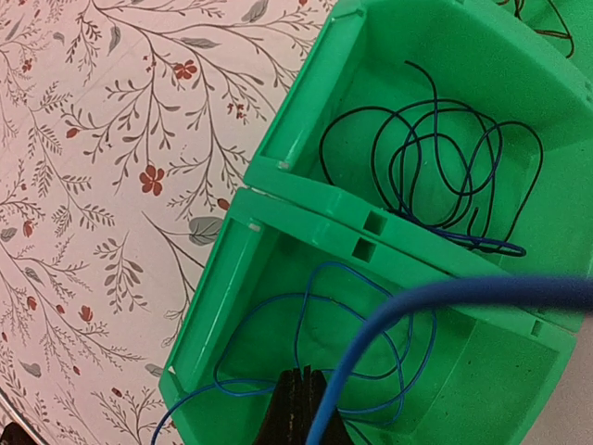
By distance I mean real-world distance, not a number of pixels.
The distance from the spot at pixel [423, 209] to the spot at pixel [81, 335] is 244 millimeters.
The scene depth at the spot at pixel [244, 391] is 166 millimeters.
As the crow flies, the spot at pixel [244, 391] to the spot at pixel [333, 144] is 155 millimeters.
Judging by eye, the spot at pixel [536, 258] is 150 millimeters from the camera.
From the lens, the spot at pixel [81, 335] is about 176 millimeters away.
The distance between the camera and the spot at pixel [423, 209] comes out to 180 millimeters.
